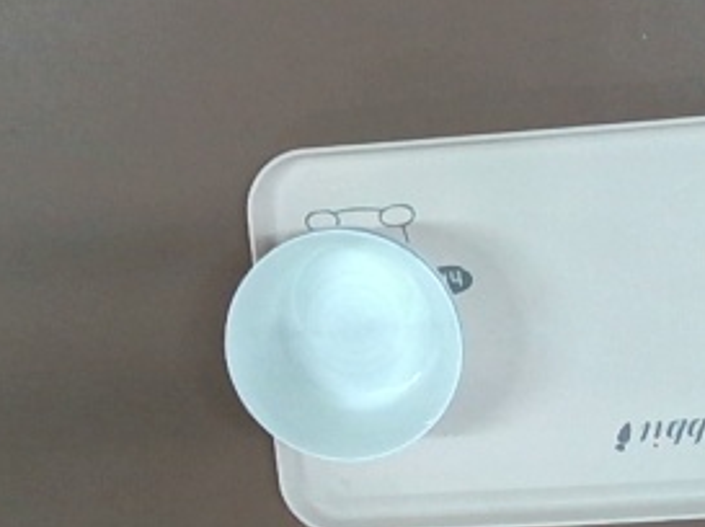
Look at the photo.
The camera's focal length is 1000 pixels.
Prompt: Exceeds 300mm in width: the white bowl?
Response: No.

Prompt: What distance is the white bowl from the camera at? Measure in mm.
Response: 541

